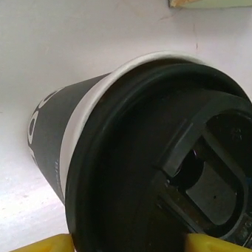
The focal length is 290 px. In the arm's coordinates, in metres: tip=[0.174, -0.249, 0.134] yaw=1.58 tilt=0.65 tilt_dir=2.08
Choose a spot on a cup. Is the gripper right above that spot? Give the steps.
Cup: at (131, 156)
Spot straight below the gripper: (129, 248)
Gap right in the picture ≈ -0.002 m
Gap up in the picture ≈ 0.032 m
Picture right, in the arm's axes = (cos(yaw), sin(yaw)) = (cos(1.58), sin(1.58)) = (-0.009, 1.000)
Picture up, in the arm's axes = (-sin(yaw), cos(yaw)) = (-1.000, -0.009)
Move = gap right × picture right + gap up × picture up = -0.002 × (-0.009, 1.000) + 0.032 × (-1.000, -0.009) = (-0.032, -0.002) m
Goal = tip + move = (0.174, -0.249) + (-0.032, -0.002) = (0.142, -0.251) m
Length of the move = √((-0.032)² + (-0.002)²) = 0.032 m
Lined up (within 0.02 m)? 0.032 ≥ 0.02, so no
